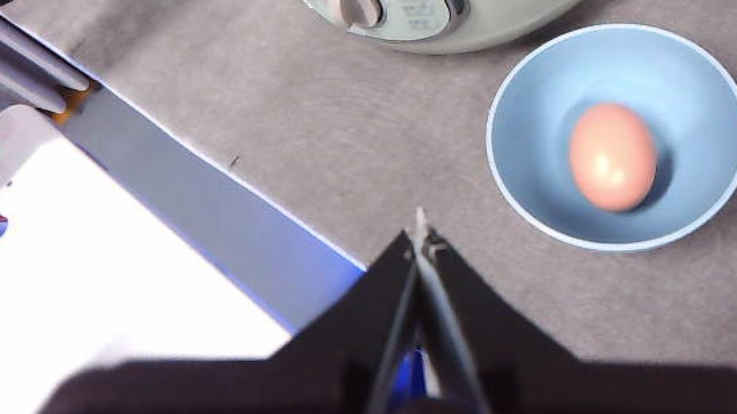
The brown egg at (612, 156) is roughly 4.4 cm across.
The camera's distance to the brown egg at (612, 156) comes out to 30.2 cm.
